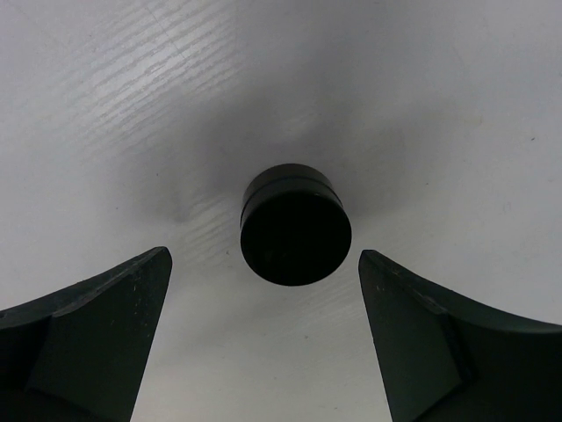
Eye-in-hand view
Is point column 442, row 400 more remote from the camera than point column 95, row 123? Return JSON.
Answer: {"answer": false}
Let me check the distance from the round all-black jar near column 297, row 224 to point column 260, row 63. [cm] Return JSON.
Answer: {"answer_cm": 6}
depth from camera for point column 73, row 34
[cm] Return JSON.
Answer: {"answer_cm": 12}
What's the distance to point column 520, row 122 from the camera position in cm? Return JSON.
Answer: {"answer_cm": 15}
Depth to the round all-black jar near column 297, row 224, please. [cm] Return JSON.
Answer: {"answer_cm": 14}
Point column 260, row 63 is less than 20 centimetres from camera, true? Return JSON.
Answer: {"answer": true}
